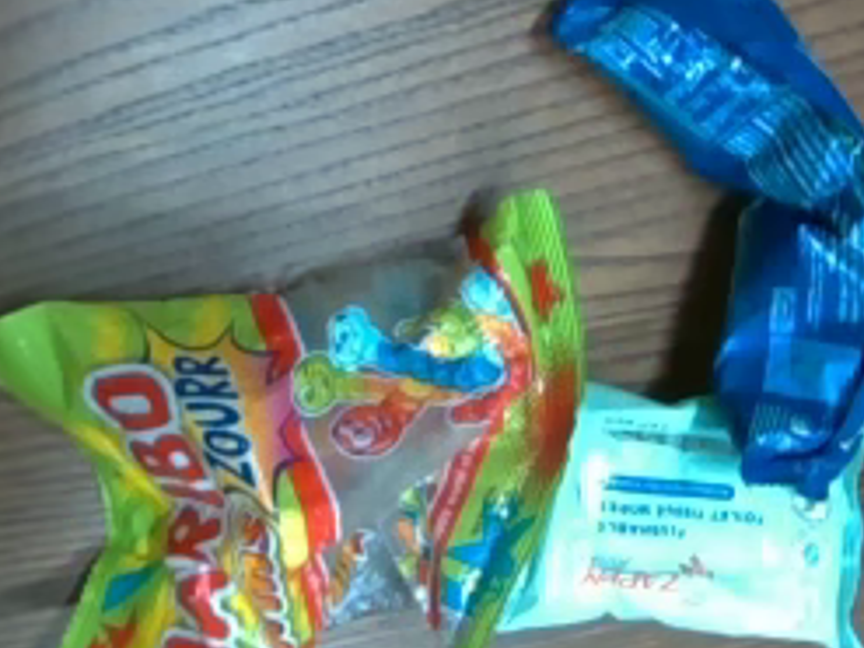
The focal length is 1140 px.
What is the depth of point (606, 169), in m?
0.36
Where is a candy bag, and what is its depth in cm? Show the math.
Location: (687, 548)
Endpoints: (686, 627), (707, 400)
Span in pixels = √((707 - 686)² + (627 - 400)²) = 228 px
Actual span ≈ 7.0 cm
Depth = focal length × actual span / span in pixels = 1140 × 7.0 / 228 = 35.0 cm
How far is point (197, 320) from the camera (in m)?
0.30
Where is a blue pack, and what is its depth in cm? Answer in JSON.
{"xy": [673, 19], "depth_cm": 32.2}
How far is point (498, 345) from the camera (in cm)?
32.1
